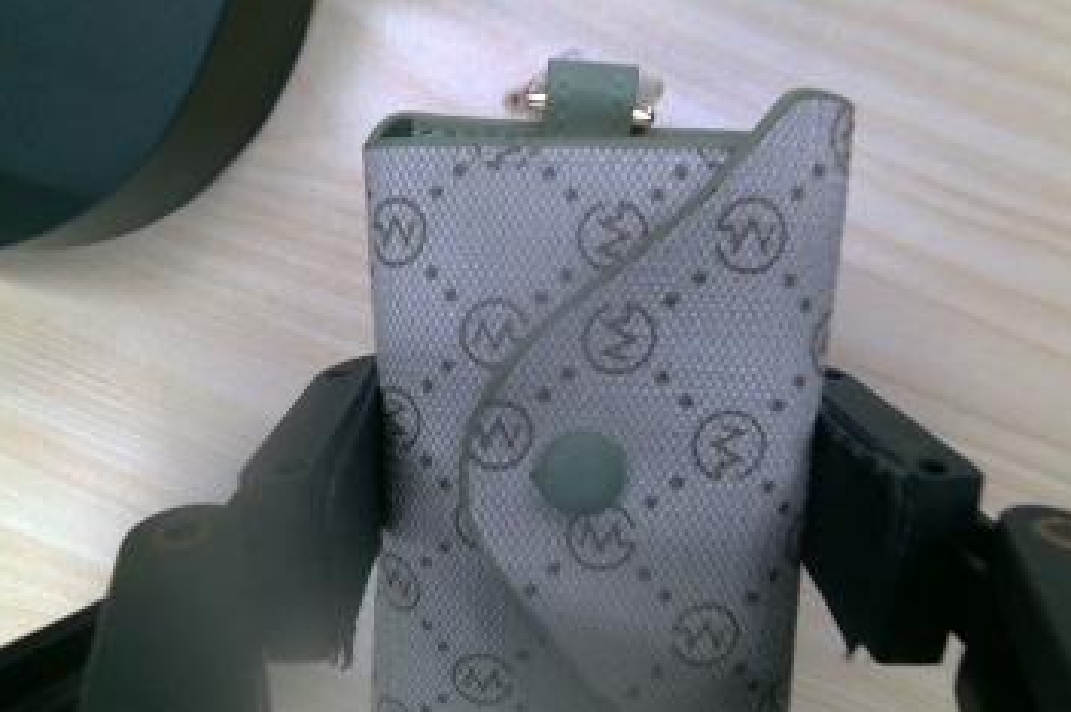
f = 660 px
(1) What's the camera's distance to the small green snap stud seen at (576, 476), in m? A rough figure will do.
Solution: ~0.08 meters.
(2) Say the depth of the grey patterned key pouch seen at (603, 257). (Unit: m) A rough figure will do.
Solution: ~0.07 meters.
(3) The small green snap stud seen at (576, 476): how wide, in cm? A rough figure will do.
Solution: ~1 centimeter.
